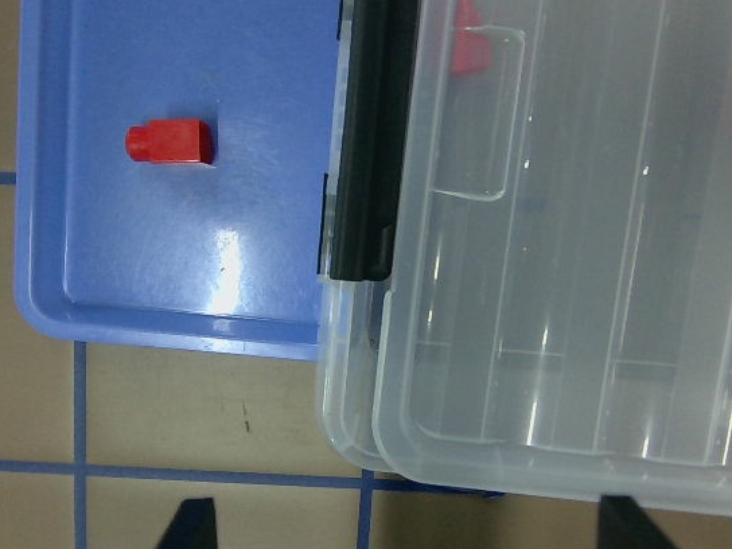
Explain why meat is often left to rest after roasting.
Resting lets the juices settle back through the meat so it stays moist when sliced.
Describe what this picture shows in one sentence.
A blue tray holding a small red block sits beside a clear plastic container with a black latch, on a tan surface marked with blue lines.
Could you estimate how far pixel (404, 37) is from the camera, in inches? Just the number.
12.1
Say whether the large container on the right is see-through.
Yes, it is.
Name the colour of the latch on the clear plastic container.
Black
